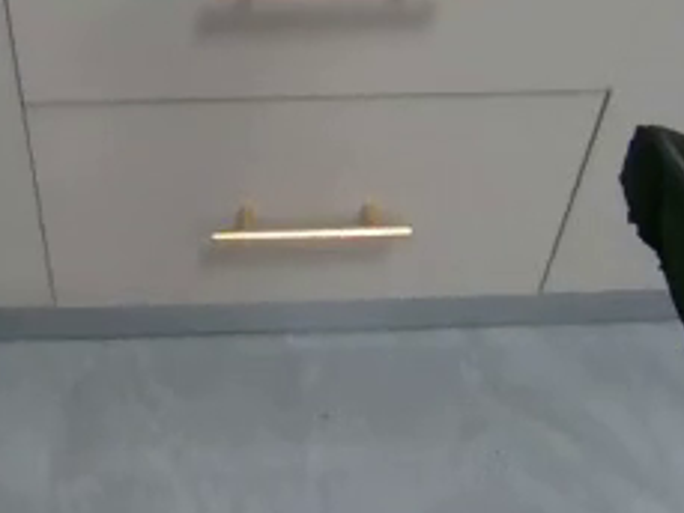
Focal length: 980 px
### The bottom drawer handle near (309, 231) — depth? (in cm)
78.3 cm

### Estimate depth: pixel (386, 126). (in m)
0.709 m

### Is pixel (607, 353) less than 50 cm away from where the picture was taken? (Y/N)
N

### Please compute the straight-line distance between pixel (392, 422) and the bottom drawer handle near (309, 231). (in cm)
16.7 cm

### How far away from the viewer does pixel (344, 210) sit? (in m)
0.772 m

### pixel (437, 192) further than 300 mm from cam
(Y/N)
Y

